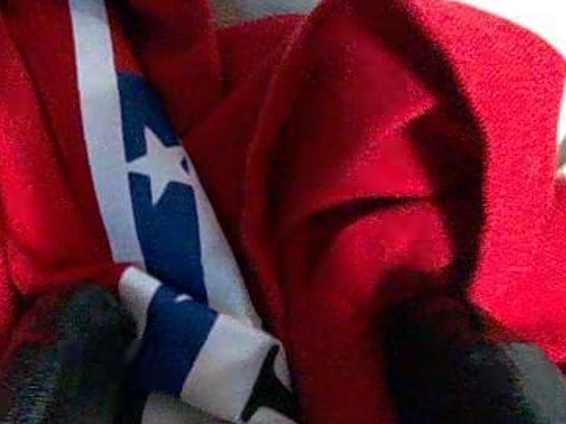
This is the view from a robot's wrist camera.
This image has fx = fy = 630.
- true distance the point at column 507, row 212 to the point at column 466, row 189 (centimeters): 0.6
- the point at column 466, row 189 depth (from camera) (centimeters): 9.2
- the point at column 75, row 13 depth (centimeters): 10.4
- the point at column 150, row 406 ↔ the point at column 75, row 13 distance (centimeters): 6.5
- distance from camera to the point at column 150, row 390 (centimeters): 9.2
